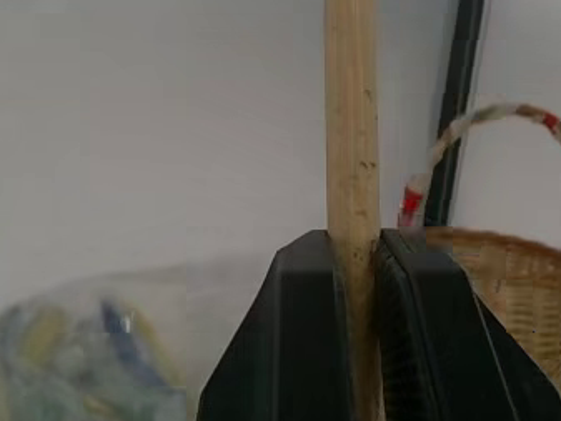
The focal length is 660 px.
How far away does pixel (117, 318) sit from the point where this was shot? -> 0.512 metres
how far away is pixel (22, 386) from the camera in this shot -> 0.438 metres
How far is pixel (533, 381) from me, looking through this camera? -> 0.066 metres
